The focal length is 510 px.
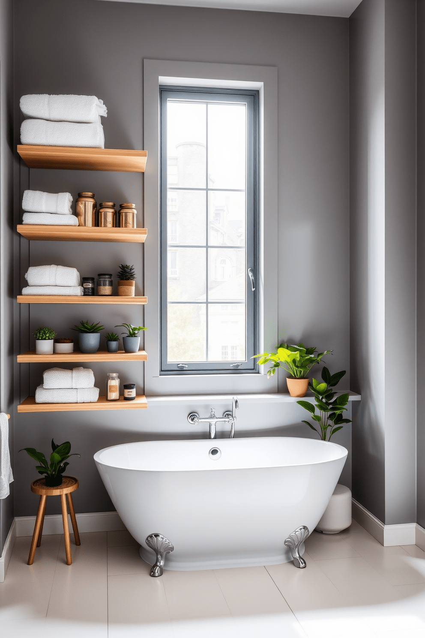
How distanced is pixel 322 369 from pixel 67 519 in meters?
1.62

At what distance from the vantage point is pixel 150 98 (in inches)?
111

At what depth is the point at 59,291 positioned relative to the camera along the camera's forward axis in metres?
2.51

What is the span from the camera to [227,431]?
293cm

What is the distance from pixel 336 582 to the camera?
7.50 ft

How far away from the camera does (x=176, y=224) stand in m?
3.00

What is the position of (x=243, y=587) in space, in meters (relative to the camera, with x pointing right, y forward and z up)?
(0.14, 2.24, -1.18)

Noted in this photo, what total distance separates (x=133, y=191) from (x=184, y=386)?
3.71ft

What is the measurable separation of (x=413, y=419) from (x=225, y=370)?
106 centimetres

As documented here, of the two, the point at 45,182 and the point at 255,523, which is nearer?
the point at 255,523

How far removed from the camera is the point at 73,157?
2502 millimetres

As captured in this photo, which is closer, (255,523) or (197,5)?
(255,523)

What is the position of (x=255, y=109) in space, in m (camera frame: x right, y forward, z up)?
(0.25, 3.05, 1.25)

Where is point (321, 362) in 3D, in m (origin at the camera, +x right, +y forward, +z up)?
(0.65, 3.07, -0.26)

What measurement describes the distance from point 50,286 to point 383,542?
2150 mm

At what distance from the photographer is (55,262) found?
2.76 metres

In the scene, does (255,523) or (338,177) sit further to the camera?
(338,177)

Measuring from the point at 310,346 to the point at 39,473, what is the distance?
5.56 feet

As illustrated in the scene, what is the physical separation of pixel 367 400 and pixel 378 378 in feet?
0.66

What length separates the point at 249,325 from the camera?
120 inches

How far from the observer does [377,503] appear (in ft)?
9.03
